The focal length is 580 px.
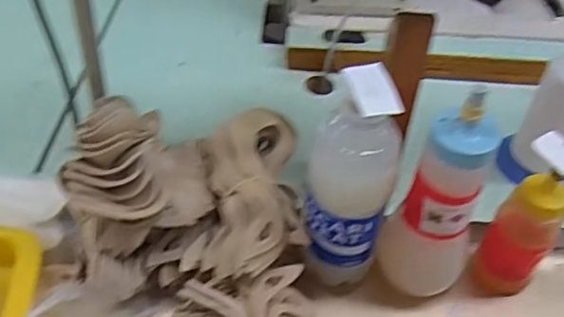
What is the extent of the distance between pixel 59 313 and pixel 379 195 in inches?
10.31

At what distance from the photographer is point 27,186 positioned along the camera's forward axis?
20.69 inches

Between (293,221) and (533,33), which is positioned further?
(533,33)

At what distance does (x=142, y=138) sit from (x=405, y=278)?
0.245 m

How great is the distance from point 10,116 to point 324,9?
1.399 feet

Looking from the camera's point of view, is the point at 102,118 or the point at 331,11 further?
the point at 331,11

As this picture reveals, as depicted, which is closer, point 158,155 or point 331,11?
point 158,155

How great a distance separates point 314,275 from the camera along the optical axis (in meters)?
0.482

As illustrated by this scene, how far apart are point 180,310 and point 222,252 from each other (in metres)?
0.074

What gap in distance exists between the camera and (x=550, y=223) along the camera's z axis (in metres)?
0.451

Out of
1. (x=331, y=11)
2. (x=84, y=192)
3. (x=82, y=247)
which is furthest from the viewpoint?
(x=331, y=11)

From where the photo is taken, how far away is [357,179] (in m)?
0.405

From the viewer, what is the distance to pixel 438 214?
0.421 meters

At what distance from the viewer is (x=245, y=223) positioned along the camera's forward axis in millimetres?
437

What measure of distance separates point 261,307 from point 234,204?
79 mm

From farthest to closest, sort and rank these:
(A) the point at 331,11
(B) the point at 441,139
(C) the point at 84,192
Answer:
(A) the point at 331,11
(C) the point at 84,192
(B) the point at 441,139

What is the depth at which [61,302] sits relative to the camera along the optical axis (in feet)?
1.461

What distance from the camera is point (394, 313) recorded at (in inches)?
19.42

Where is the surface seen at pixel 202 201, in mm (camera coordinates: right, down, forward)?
(-61, 33, 452)

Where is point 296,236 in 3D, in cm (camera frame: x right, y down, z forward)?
(1.1, 6.0, 44.9)

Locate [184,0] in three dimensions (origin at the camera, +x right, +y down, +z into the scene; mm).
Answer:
(-125, -203, 749)

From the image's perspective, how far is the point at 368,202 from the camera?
413 millimetres

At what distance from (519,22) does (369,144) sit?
0.420m
